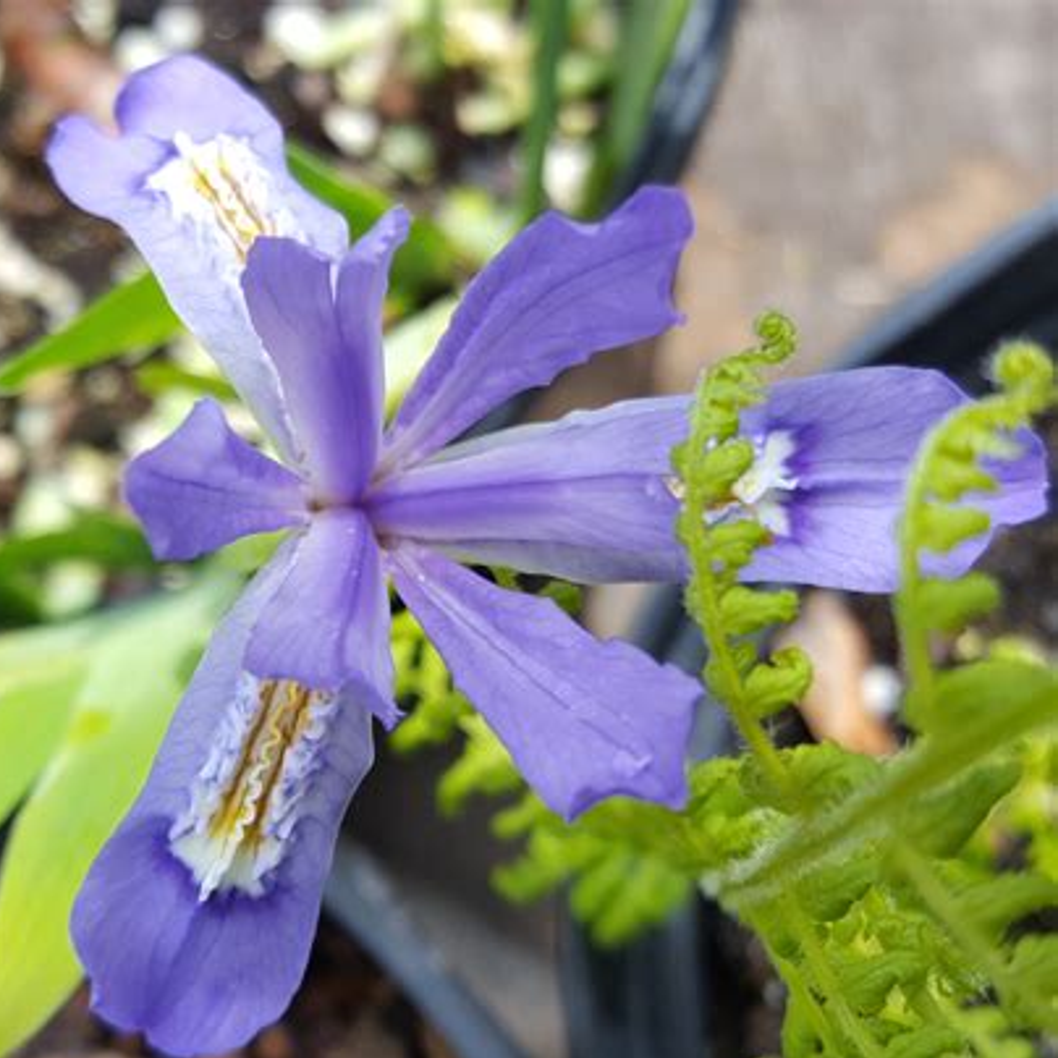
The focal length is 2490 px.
In the real world, how wide is the purple iris flower at pixel <412, 522>?
=> 2.2 in
If you measured straight from the iris petal at pixel <223, 930> to the purple iris flower at pixel <412, 522> with a ruler, what would you get?
=> 1.0 in
